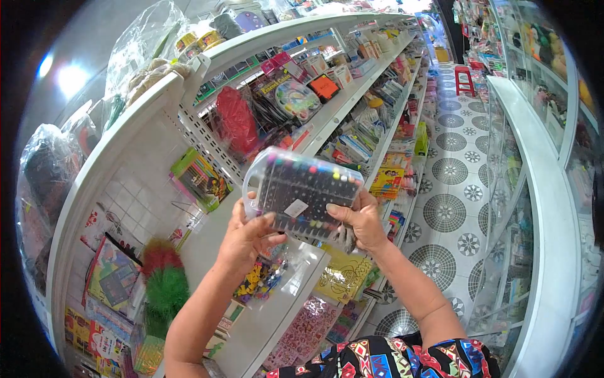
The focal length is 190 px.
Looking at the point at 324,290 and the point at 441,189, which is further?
the point at 441,189

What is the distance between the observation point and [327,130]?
0.570 metres

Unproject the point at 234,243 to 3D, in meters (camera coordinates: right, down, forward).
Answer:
(-0.106, 0.056, 0.247)

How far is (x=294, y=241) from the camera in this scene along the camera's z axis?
0.809 metres

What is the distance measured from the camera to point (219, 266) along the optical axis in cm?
24.0

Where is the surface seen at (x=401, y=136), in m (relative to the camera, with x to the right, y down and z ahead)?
(0.751, -0.550, 1.431)

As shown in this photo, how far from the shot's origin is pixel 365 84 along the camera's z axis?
734 millimetres

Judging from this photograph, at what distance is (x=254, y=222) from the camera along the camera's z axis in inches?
10.65

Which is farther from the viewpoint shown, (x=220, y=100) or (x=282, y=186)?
(x=220, y=100)

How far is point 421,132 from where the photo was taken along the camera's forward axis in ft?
5.223

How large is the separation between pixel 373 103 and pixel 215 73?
78.4cm

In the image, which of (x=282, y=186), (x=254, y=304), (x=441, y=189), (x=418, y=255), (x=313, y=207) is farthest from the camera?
(x=441, y=189)

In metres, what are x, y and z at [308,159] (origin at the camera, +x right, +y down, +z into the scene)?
(-0.005, -0.058, 0.256)

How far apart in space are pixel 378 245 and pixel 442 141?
90.60 inches

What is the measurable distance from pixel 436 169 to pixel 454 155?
0.358 m

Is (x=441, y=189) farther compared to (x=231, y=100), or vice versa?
(x=441, y=189)

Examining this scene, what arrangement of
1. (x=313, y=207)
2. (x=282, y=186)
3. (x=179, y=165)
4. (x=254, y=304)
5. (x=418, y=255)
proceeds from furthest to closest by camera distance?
(x=418, y=255), (x=254, y=304), (x=179, y=165), (x=313, y=207), (x=282, y=186)

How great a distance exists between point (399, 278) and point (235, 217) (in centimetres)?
29.5

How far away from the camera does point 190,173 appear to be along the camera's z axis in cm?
52.3

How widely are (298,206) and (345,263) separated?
0.756m

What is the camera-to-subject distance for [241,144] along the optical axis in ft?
1.935

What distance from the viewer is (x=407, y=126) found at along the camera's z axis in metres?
1.451

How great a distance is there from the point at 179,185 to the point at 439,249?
1.605 meters
